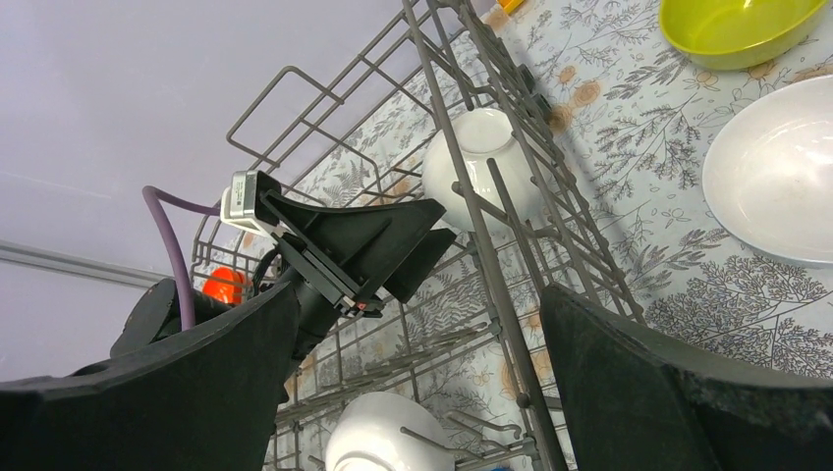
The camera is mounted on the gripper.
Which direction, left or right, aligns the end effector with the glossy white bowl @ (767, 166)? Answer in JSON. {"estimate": "right"}
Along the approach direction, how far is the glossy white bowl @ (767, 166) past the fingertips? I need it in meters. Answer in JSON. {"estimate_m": 0.150}
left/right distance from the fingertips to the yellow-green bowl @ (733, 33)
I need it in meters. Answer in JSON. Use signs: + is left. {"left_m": -0.262}
